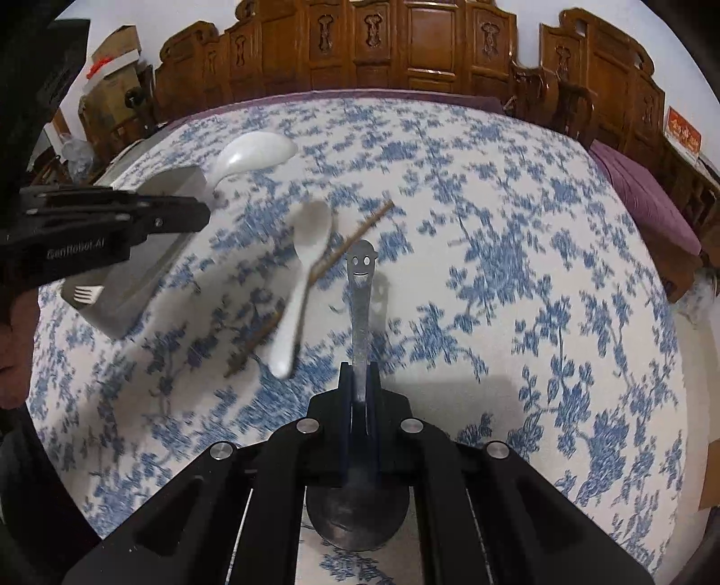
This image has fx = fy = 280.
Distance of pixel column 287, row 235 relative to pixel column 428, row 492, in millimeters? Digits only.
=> 232
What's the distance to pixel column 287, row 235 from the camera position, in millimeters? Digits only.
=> 242
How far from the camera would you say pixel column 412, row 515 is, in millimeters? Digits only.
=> 117
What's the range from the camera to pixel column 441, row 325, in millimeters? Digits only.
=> 181
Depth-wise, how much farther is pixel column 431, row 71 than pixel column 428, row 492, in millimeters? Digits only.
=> 745
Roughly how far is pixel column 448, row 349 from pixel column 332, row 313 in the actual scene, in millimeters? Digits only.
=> 83
